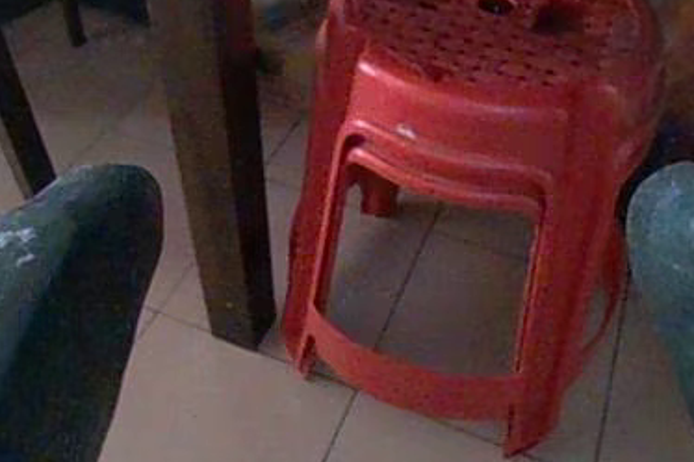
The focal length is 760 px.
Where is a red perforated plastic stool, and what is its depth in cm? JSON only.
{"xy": [487, 73], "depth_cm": 57.7}
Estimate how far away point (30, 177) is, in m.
0.923
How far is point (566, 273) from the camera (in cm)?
66.0
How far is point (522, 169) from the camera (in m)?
0.579
